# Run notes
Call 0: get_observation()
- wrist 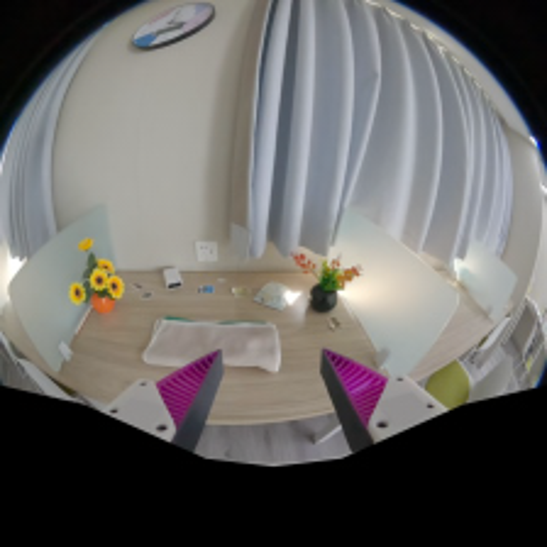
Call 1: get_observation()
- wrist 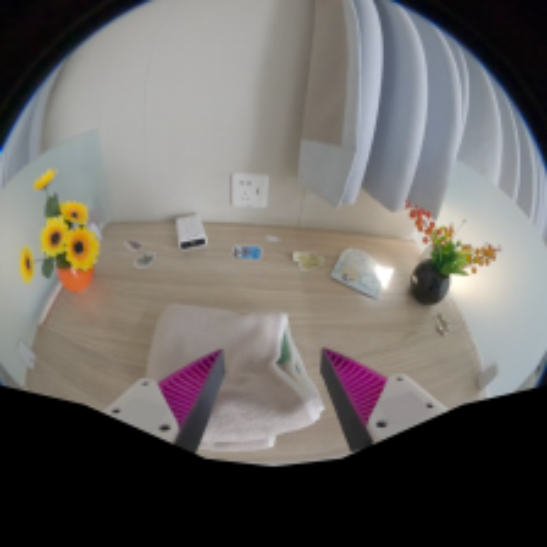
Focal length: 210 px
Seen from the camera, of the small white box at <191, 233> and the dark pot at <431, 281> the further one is the small white box.
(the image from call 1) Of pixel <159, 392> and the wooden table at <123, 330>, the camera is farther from the wooden table at <123, 330>.
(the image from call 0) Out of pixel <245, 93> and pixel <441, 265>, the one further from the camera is pixel <441, 265>.
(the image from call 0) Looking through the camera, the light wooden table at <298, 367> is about 53.1 cm away.
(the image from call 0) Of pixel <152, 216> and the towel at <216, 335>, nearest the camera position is the towel at <216, 335>.
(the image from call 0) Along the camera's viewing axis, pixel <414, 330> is 44.1 cm out.
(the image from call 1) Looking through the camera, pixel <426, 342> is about 32.6 cm away.
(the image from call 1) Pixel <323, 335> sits 33.2 cm from the camera.
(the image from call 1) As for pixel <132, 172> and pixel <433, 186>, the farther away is pixel <132, 172>.
